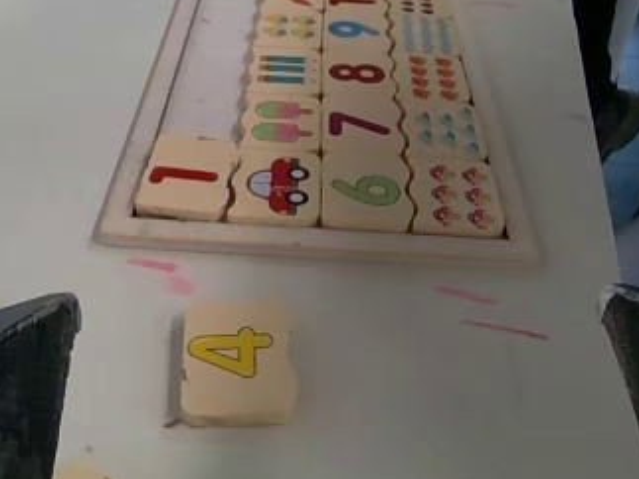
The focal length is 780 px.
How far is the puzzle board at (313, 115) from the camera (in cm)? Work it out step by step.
True span ≈ 13.2 cm
Endpoints: (139, 106), (501, 125)
Span in the image = sqrt((501 - 139)^2 + (125 - 106)^2) = 362 px
Depth = focal length * true span / span in the image = 780 * 13.2 / 362 = 28.4 cm
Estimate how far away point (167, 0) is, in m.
0.358
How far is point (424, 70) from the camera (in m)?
0.306
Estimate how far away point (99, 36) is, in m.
0.330
